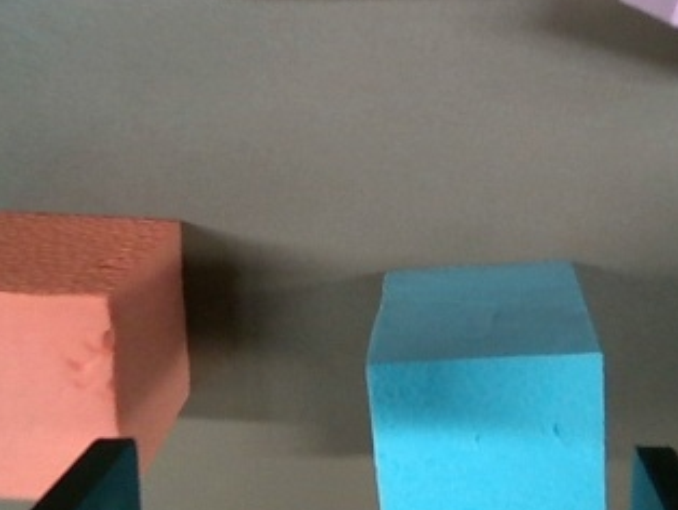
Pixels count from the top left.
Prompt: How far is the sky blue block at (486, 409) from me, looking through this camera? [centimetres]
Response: 21.2 centimetres

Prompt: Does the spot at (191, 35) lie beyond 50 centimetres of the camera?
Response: no

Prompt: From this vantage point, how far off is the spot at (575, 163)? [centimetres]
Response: 24.8 centimetres

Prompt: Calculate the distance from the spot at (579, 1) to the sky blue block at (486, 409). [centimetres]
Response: 11.8 centimetres

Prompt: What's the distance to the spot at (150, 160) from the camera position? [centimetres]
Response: 26.5 centimetres

